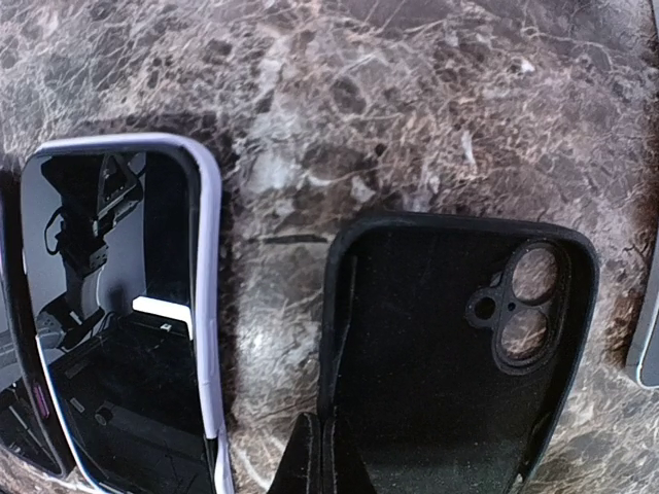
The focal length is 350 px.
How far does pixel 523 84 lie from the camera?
7.9cm

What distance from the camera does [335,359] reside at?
0.308ft

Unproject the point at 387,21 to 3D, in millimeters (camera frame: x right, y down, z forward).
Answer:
(18, -60, 80)

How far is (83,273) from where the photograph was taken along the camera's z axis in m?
0.10

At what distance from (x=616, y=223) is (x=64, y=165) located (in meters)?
0.17

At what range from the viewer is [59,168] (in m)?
0.09

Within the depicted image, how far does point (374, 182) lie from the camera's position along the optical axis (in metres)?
0.09

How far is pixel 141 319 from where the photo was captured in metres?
0.09

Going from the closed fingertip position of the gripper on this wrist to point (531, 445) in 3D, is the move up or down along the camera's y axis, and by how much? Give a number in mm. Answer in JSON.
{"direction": "down", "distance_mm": 19}

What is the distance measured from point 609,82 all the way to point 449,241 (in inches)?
2.94

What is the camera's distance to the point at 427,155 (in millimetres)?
86

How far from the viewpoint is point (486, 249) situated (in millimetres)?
86

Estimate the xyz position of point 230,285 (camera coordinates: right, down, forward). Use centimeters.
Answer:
(-2.6, 1.1, 9.8)

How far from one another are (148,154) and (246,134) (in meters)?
0.03

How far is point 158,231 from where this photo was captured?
0.289 ft

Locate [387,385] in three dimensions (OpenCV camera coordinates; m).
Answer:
(0.019, 0.039, 0.094)

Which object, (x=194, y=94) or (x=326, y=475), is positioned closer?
(x=326, y=475)

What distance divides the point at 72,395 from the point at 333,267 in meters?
0.11

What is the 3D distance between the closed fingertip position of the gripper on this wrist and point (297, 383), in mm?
15

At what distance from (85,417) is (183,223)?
3.60 inches

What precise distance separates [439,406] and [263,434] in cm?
5.9

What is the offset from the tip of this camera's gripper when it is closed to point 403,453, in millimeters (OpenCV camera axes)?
(27, 15, 5)

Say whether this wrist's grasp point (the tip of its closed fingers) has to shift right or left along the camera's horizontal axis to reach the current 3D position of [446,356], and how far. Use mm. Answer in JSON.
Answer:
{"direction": "right", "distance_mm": 35}

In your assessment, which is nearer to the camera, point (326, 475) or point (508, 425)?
point (326, 475)
